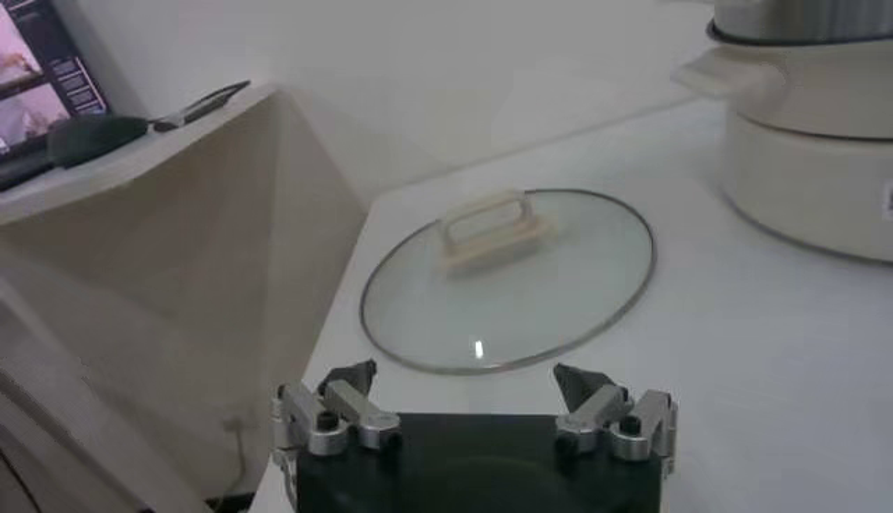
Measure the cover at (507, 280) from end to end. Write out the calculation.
Physical size ≈ 27.3 cm
Edges: (363, 328), (650, 233)
Apparent size = √((650 − 363)² + (328 − 233)²) = 302 px
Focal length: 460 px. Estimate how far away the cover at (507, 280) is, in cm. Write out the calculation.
Depth = focal length × physical size ÷ apparent size = 460 × 27.3 ÷ 302 = 41.6 cm
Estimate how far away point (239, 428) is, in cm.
103.3
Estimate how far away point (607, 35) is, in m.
0.600
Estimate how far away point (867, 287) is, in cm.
29.0
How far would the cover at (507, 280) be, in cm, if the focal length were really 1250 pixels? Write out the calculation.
Depth = focal length × physical size ÷ apparent size = 1250 × 27.3 ÷ 302 = 113.0 cm
